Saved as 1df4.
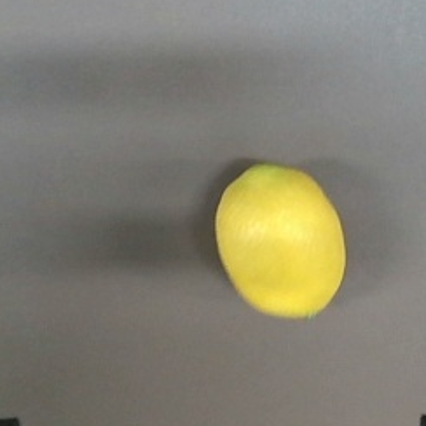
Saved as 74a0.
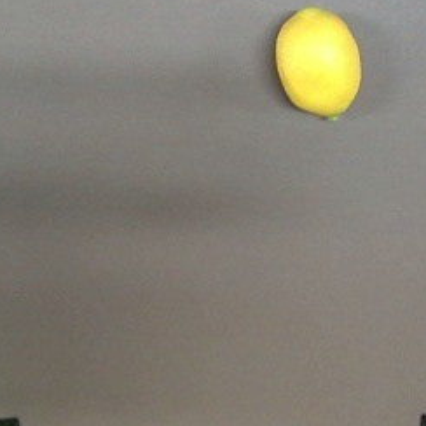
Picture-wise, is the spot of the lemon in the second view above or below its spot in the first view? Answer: Above
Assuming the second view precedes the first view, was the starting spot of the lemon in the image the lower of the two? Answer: No
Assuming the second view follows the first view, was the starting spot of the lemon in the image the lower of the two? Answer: Yes
